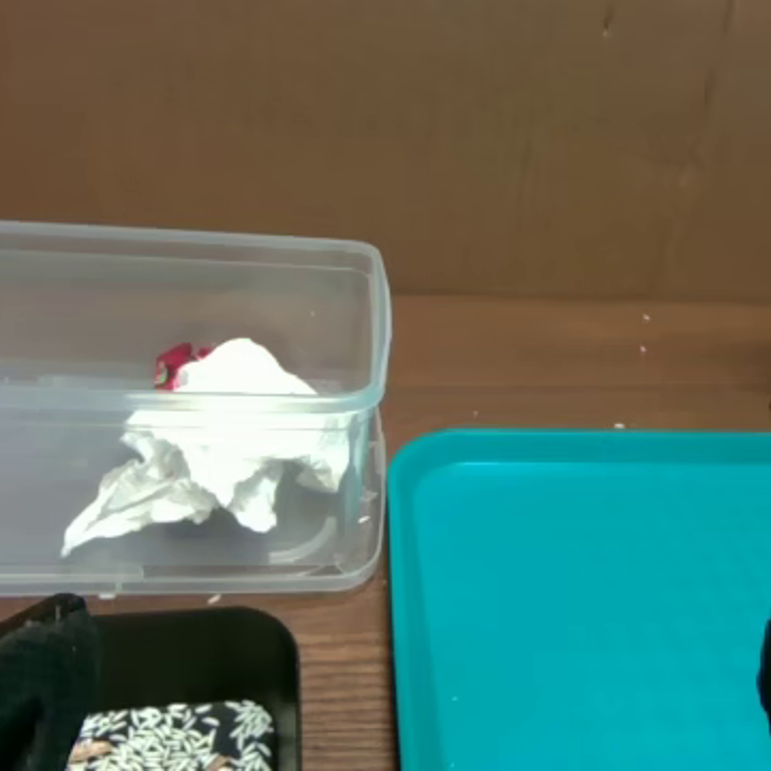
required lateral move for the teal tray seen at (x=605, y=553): Right
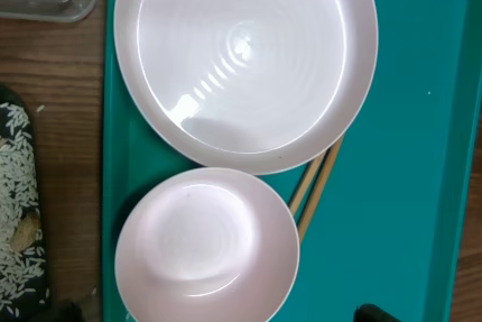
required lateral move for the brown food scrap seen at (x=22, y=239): Left
